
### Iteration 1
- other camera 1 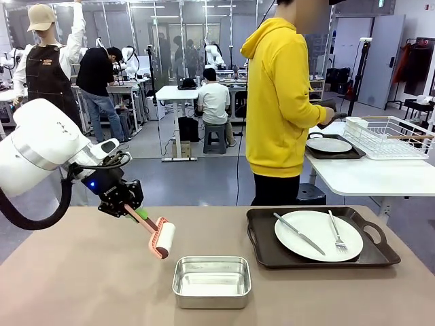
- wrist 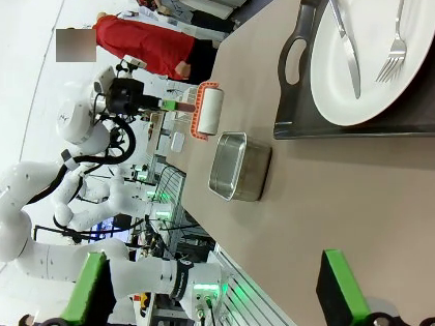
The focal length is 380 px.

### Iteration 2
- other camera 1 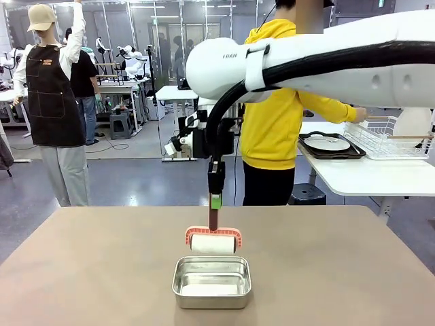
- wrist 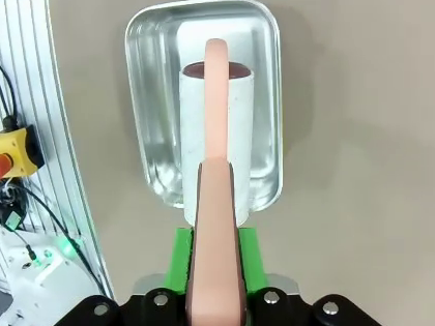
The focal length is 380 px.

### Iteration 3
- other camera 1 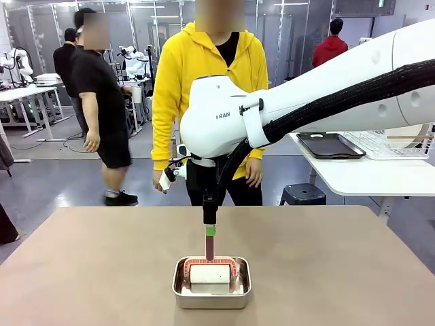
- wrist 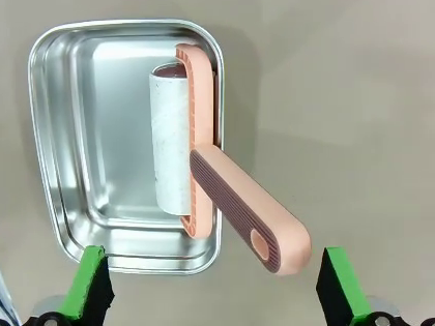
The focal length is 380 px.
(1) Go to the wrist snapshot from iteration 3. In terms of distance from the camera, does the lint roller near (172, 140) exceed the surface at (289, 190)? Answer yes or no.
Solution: no
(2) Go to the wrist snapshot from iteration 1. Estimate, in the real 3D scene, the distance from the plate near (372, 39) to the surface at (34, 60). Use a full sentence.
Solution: distance from the plate near (372, 39) to the surface at (34, 60) is roughly 491.1 cm
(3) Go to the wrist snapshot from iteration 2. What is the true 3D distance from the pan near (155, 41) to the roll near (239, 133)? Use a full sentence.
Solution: In the real scene, the pan near (155, 41) and the roll near (239, 133) are separated by 17.1 cm, point to point.
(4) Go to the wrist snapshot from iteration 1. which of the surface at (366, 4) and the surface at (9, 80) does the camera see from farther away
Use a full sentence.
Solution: From the camera's viewpoint, the farther of the surface at (366, 4) and the surface at (9, 80) is the surface at (9, 80).
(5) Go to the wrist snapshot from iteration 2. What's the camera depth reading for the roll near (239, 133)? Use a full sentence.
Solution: The photo places the roll near (239, 133) at a depth of 21.8 cm.
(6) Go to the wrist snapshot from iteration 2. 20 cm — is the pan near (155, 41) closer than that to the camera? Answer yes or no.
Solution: no
